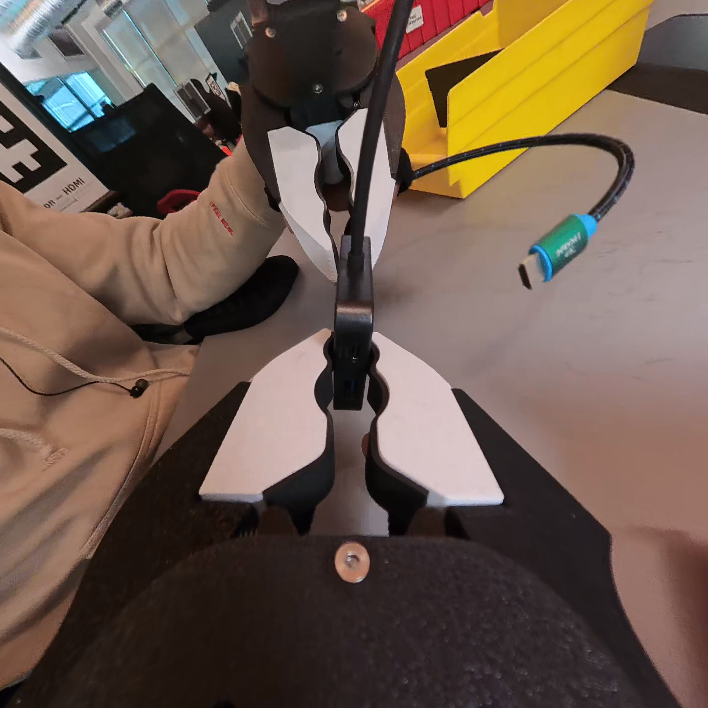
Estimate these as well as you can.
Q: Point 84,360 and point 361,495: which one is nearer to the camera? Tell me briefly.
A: I'd say point 361,495.
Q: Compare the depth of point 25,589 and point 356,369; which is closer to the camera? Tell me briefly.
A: Pretty sure it's point 356,369.
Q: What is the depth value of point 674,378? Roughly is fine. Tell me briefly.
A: It's roughly 15 cm from the lens.
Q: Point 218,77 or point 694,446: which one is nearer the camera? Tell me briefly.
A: Going with point 694,446.
